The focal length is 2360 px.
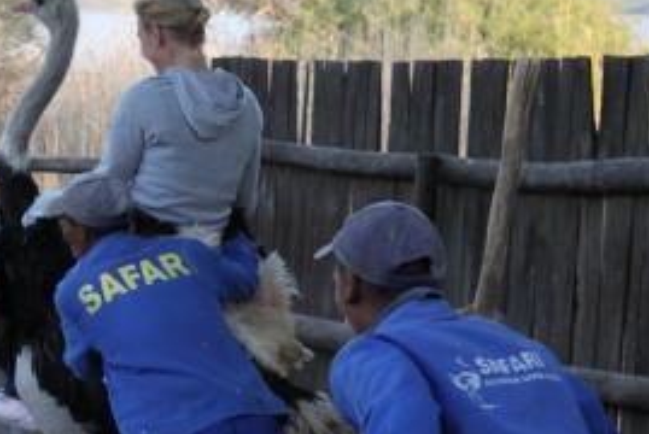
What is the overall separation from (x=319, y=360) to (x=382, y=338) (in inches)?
213

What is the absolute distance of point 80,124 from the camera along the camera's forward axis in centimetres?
2373

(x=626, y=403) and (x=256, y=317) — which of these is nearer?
(x=256, y=317)

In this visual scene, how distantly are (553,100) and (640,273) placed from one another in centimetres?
77

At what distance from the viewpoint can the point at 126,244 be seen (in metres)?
5.79

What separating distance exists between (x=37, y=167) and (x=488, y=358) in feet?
27.1

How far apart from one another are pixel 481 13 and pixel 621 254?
25.6 m

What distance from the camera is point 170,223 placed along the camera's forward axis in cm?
603

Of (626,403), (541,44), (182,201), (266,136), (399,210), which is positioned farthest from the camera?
(541,44)

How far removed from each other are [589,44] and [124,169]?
26.5 meters

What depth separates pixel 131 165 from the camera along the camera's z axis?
239 inches

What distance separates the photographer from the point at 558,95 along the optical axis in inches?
316

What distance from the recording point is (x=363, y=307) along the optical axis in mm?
4188

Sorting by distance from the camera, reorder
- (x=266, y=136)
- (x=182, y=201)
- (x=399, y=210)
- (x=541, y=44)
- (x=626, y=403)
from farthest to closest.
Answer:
(x=541, y=44) → (x=266, y=136) → (x=626, y=403) → (x=182, y=201) → (x=399, y=210)

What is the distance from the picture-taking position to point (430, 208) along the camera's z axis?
337 inches

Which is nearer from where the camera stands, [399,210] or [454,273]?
[399,210]

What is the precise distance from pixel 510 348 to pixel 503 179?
3.71m

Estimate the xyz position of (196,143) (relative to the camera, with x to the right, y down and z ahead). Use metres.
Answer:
(-0.33, -0.19, 6.08)

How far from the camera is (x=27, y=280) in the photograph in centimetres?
651

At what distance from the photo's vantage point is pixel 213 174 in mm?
6091

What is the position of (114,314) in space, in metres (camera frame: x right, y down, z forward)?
(-0.50, 0.24, 5.66)

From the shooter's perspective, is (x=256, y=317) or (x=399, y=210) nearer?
(x=399, y=210)

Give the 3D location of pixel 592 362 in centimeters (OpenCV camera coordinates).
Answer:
(88, 48, 781)
